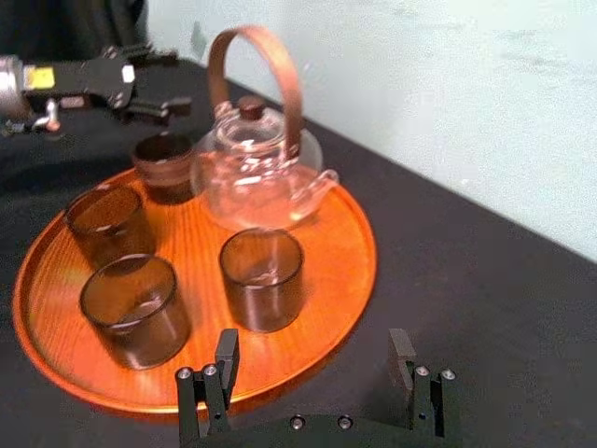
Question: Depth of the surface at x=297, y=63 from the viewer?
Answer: Approximately 587 mm.

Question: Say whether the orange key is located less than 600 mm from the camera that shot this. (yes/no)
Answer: I don't see an orange key.

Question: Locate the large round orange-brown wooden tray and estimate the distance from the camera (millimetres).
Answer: x=347, y=266, 352 mm

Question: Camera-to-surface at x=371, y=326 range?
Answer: Approximately 308 mm.

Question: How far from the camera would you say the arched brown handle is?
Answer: Approximately 299 mm.

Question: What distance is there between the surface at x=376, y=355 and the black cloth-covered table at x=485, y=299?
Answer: Approximately 120 mm.

